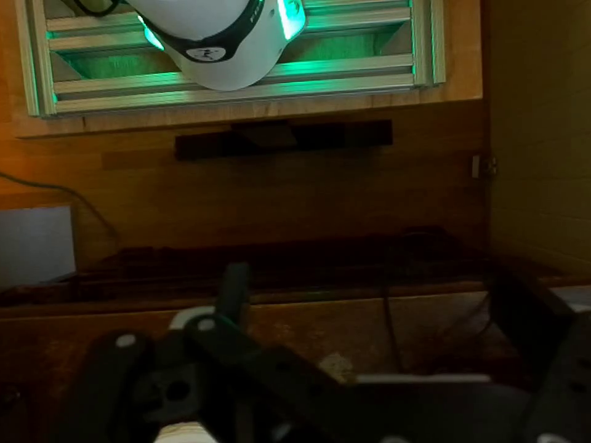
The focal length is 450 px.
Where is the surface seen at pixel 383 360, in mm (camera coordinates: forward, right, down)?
(565, 110, 174)

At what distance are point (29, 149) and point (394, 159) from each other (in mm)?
1141

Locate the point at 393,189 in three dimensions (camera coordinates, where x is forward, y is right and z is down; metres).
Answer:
(1.356, 0.293, -0.097)

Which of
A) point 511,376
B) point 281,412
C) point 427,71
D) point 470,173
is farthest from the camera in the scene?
point 470,173

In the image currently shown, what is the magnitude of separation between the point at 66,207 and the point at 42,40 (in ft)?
3.059

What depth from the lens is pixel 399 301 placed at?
55.7 cm

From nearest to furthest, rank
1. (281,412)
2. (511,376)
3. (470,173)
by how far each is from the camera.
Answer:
(281,412)
(511,376)
(470,173)

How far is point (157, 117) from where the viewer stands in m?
0.621

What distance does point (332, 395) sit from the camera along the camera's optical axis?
8.3 cm

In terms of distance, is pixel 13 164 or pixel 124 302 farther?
pixel 13 164

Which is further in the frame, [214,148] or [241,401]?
[214,148]

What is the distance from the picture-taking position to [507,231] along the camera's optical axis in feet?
3.996

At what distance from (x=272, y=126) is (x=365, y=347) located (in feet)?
2.761

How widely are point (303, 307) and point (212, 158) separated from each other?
34.53 inches

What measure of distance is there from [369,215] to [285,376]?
129.8 cm

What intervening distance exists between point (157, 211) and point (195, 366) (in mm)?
1368

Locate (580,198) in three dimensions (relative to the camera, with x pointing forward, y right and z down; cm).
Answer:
(88.4, 55.2, -4.5)

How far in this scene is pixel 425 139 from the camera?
1.339m

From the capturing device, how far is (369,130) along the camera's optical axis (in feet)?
4.177

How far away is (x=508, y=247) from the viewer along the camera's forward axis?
1.210 m

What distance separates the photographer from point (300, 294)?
575 mm

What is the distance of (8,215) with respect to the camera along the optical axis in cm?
131.0
